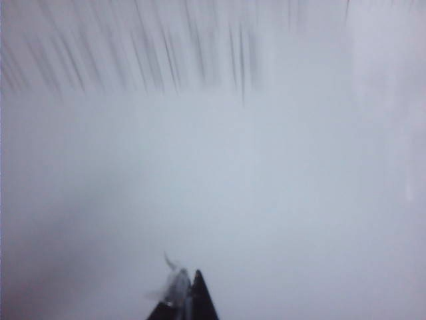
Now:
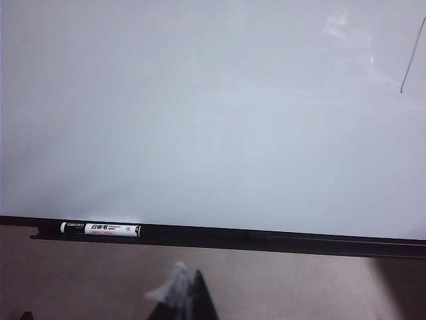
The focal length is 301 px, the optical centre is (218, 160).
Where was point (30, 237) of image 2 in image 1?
out of view
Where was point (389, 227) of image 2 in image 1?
out of view
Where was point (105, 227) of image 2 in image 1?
out of view
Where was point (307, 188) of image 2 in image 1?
out of view
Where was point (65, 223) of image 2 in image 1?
out of view
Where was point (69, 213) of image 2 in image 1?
out of view
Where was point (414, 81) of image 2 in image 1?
out of view
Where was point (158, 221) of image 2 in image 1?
out of view
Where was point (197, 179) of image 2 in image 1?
out of view
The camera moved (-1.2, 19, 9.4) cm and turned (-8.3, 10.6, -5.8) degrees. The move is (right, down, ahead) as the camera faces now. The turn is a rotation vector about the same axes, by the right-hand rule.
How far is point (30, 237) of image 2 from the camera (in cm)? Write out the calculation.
Same point in image 1: out of view, so can't triangulate
Depth by eye ≈ 47.5 cm
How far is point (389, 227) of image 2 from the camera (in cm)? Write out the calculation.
Same point in image 1: out of view, so can't triangulate
Depth by eye ≈ 45.4 cm
